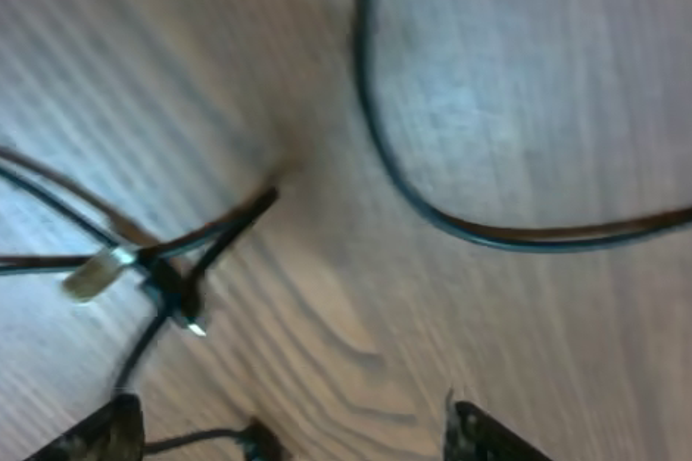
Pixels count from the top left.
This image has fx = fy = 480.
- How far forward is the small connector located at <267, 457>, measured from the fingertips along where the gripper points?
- 0.074 metres.
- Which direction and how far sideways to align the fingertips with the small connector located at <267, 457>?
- Left 0.014 metres.
